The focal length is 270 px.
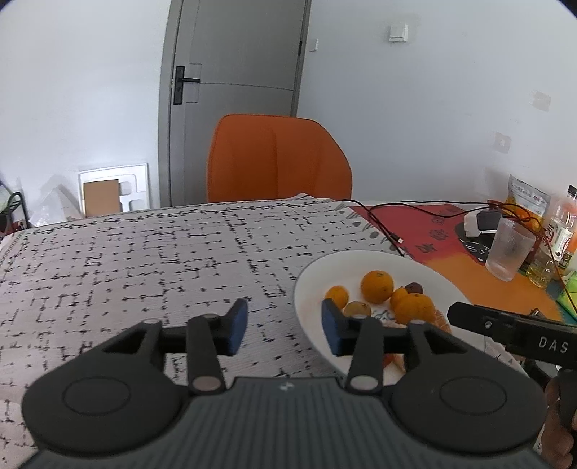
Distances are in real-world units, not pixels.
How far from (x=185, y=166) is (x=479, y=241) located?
5.058ft

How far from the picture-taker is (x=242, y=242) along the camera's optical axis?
1.227 ft

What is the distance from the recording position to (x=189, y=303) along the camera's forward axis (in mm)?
256

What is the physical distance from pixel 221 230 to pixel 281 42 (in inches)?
62.08

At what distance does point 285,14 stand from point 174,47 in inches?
28.89

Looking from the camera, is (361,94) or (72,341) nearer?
(72,341)

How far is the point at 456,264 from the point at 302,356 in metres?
0.353

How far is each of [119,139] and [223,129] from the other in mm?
1056

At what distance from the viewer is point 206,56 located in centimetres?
123.6

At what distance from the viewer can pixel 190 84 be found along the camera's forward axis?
4.219ft

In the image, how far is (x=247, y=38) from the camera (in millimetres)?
1269

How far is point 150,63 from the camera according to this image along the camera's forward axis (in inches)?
44.07

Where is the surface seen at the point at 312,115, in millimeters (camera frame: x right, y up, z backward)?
(152, 752, -1488)

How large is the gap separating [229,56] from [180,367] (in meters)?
1.643

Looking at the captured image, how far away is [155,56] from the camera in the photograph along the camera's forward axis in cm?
111.2

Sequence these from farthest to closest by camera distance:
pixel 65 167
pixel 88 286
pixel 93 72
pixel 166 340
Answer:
1. pixel 65 167
2. pixel 93 72
3. pixel 88 286
4. pixel 166 340

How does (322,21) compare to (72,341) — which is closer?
(72,341)

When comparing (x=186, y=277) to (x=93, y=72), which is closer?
(x=186, y=277)

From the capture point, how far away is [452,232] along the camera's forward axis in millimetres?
540

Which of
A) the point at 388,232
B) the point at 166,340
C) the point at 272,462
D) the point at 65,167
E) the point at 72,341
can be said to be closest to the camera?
the point at 272,462

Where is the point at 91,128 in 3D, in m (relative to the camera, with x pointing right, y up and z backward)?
(-1.136, 0.653, -1.147)

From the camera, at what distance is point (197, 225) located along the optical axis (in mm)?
402

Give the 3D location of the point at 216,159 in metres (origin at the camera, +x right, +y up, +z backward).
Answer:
(-0.174, 0.203, -0.631)
